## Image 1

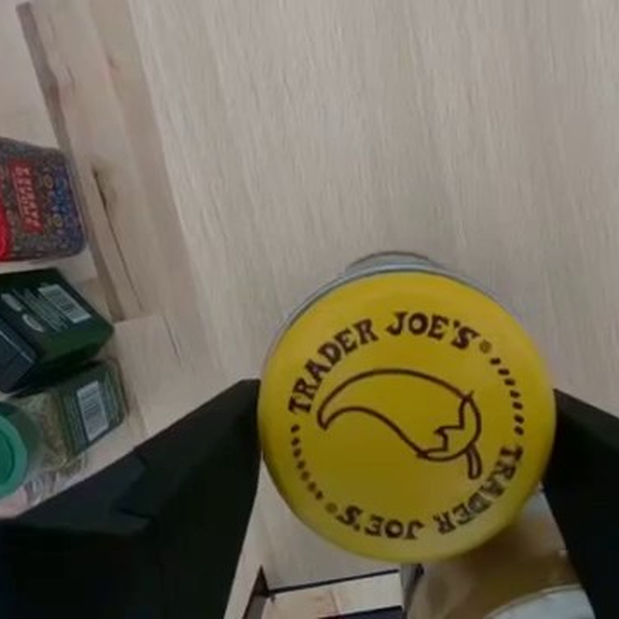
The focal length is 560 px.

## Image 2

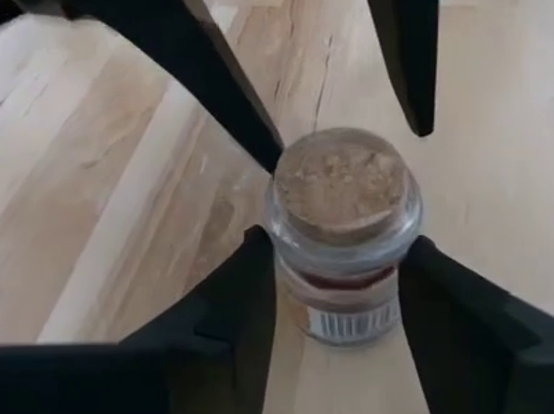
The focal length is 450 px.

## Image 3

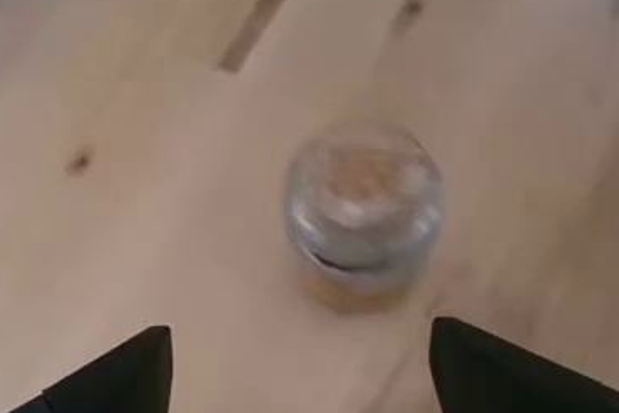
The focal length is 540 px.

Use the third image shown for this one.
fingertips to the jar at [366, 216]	right by 0.02 meters, then up by 0.02 meters, then forward by 0.03 meters
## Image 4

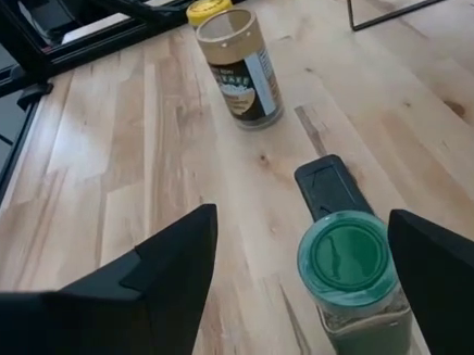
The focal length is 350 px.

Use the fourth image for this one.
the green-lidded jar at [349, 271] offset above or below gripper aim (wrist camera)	down by 0.04 meters
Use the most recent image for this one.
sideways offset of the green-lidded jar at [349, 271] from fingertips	right by 0.02 meters
